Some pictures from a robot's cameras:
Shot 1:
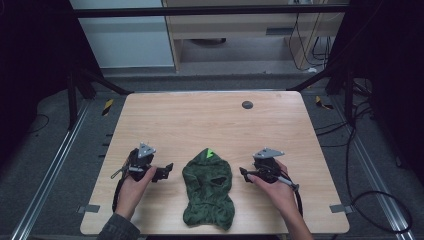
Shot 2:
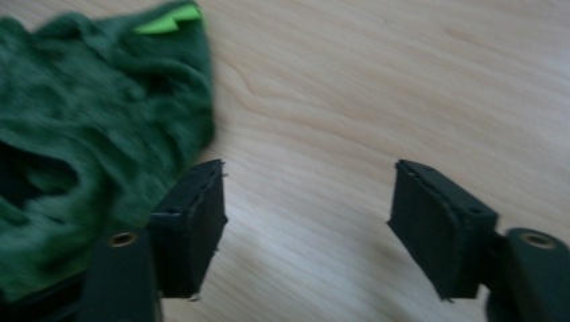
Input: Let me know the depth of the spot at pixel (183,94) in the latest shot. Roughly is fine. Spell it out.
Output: Fifteen centimetres.
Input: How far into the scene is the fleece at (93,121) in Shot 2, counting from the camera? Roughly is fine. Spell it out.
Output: Fourteen centimetres.
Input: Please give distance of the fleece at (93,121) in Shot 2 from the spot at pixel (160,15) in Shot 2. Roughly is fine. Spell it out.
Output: Eight centimetres.
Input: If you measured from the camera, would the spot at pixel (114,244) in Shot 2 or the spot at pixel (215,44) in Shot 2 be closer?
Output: The spot at pixel (114,244) in Shot 2.
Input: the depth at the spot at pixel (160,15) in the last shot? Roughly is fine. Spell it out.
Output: Seventeen centimetres.
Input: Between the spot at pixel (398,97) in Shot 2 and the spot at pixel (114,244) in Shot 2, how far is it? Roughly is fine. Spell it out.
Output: Fifteen centimetres.
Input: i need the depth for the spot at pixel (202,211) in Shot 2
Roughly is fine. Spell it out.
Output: Seven centimetres.
